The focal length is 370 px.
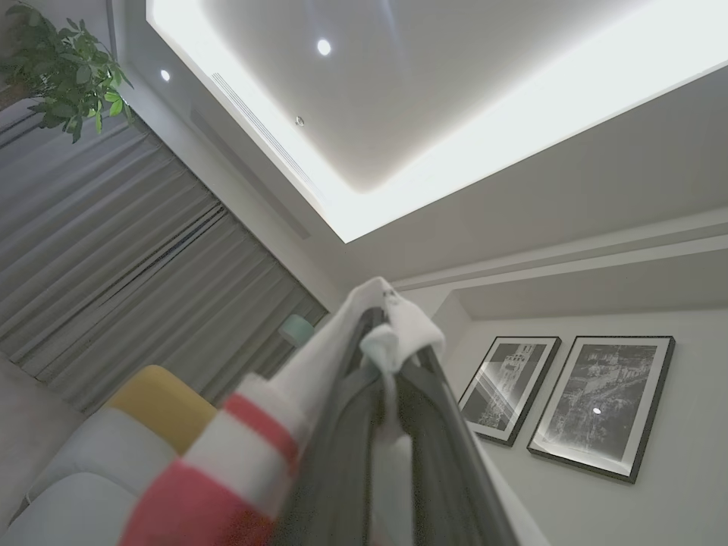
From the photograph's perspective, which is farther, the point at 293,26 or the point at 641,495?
the point at 293,26

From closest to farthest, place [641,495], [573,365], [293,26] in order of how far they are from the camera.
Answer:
[641,495], [573,365], [293,26]

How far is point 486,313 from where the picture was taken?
2344 mm

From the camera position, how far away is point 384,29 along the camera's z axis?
1.926 m

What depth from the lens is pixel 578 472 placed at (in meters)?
1.221

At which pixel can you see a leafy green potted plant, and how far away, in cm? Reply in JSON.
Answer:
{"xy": [65, 64], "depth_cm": 242.8}

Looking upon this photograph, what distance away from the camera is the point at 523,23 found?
1514 mm

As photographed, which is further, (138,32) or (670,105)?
(138,32)

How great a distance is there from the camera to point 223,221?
369.4 centimetres

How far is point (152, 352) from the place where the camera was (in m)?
3.234

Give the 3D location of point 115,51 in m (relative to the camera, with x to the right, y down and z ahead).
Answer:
(-2.064, -1.849, 3.181)

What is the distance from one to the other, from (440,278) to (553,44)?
150.4cm

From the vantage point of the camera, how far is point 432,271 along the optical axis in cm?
282.6

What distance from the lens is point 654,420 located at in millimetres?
1176

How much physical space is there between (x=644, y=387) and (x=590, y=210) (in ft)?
2.746

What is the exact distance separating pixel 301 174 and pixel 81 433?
2293 millimetres

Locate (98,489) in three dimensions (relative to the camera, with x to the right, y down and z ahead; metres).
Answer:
(-0.822, 0.669, 1.127)

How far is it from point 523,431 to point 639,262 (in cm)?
85.7
